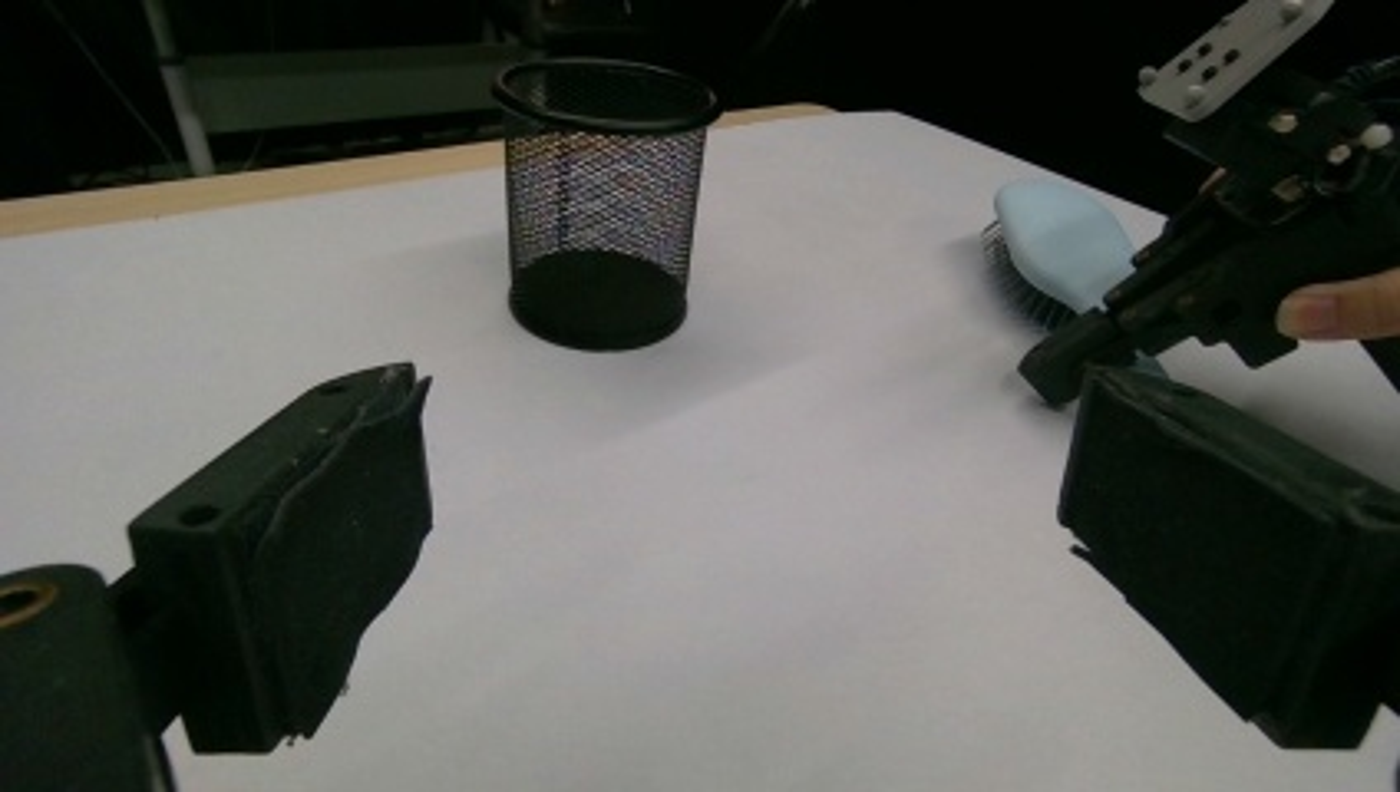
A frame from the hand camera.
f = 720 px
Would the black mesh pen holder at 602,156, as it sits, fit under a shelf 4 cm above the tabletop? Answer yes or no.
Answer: No.
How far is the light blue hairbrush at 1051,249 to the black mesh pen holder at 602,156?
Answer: 24.0 cm.
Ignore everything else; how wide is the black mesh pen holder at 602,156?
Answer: 7.6 cm.
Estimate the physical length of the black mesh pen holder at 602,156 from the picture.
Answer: 12.5 cm.
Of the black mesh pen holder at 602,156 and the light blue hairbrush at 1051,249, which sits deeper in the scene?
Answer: The light blue hairbrush.
